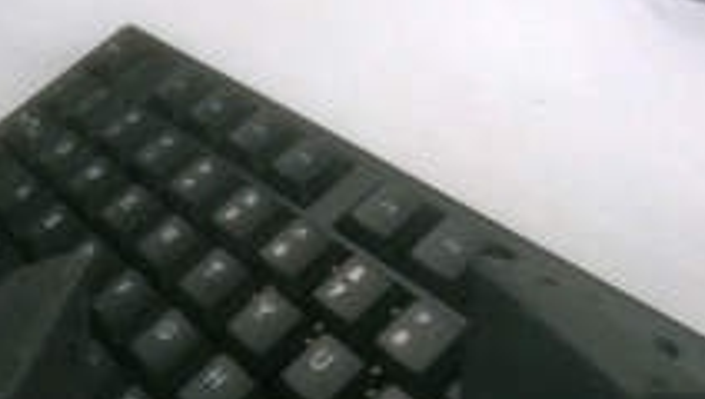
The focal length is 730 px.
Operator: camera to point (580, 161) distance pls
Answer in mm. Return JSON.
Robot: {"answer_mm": 213}
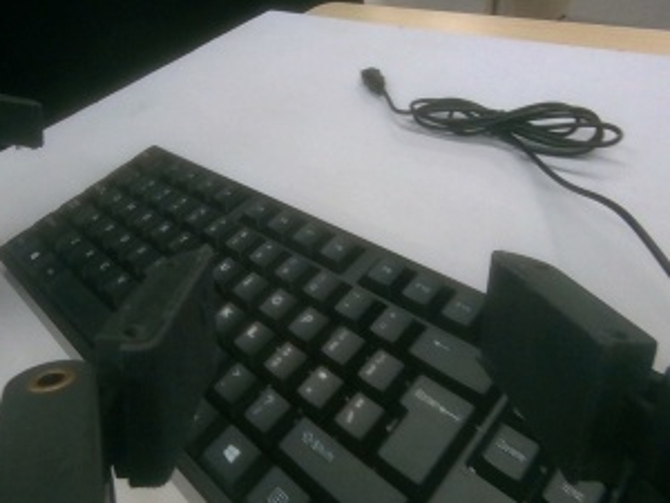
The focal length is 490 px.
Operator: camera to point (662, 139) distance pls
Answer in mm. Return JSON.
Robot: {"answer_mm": 290}
